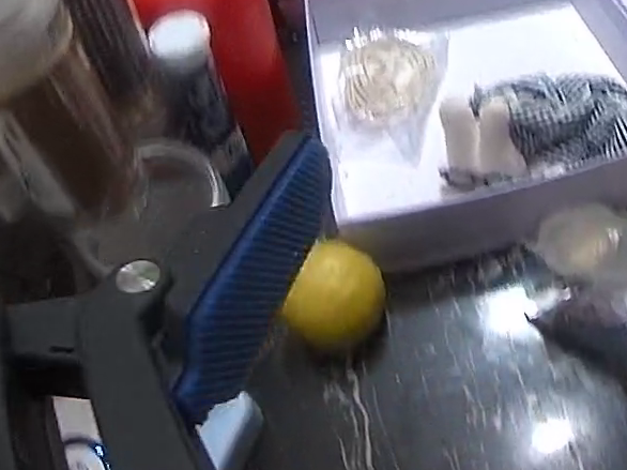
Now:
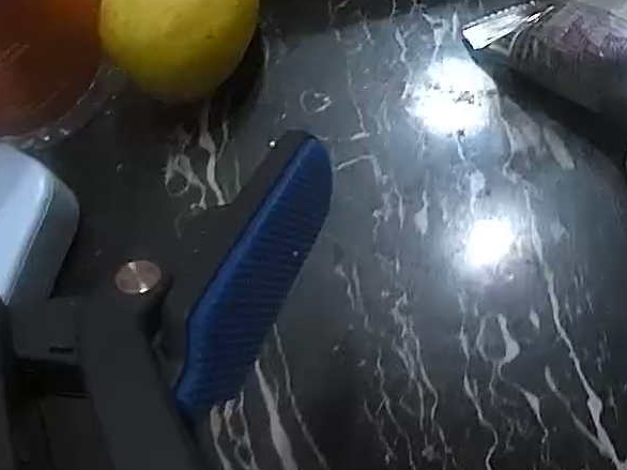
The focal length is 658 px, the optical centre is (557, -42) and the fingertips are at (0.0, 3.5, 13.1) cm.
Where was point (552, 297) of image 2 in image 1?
[581, 467]
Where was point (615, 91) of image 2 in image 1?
[616, 345]
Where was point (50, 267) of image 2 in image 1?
[245, 453]
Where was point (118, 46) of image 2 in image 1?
[298, 325]
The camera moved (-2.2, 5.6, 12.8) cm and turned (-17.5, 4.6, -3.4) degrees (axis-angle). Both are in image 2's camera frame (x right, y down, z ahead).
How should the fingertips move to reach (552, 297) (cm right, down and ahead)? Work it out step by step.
Same point in image 1: (581, 467)
Lens distortion: too large to triangulate
Depth ≈ 18.4 cm
Right of the camera ≈ -0.1 cm
Down from the camera ≈ 10.4 cm
From the fingertips = (right, down, depth) - fingertips = (-0.1, 10.4, 18.4) - (0.0, 3.5, 13.1) = (-0.1, 6.9, 5.3) cm
Between the fingers? no
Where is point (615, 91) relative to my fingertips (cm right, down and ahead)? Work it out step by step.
Same point in image 1: (616, 345)
Lens distortion: too large to triangulate
Depth ≈ 19.6 cm
Right of the camera = (x - centre x) × depth / focal length = (615 - 557) × 19.6 / 658 = 1.7 cm
Down from the camera = (y - centre y) × depth / focal length = (91 - (-42)) × 19.6 / 658 = 4.0 cm
From the fingertips = (right, down, depth) - fingertips = (1.7, 4.0, 19.6) - (0.0, 3.5, 13.1) = (1.7, 0.5, 6.5) cm
Between the fingers? no
